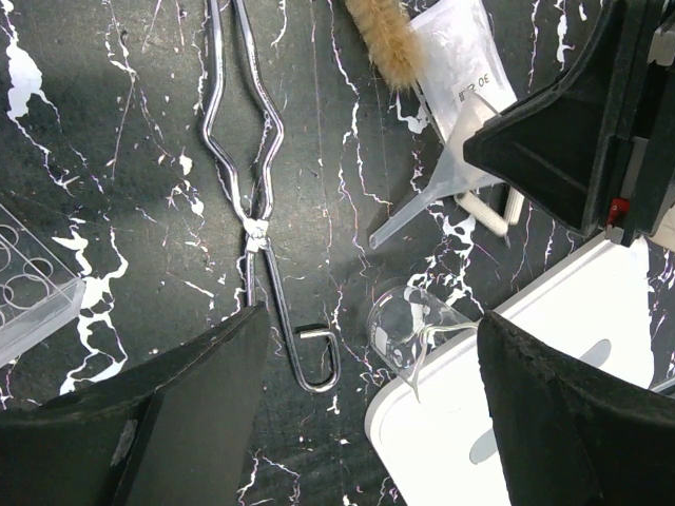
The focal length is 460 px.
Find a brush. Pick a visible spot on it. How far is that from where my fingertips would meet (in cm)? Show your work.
Where the fingertips would meet: at (369, 311), depth ≈ 14.9 cm
Brush: at (399, 52), depth ≈ 23.4 cm
Forward = object depth - fingertip depth = 23.4 - 14.9 = 8.5 cm
Right of the fingertips ≈ 1.4 cm
Down from the fingertips ≈ -12.3 cm
Straight-line distance = √(forward² + right² + down²) = √(8.5² + 1.4² + (-12.3)²) = 15.0 cm
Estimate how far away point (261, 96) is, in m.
0.22
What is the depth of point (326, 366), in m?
0.30
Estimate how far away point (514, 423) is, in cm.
10.8
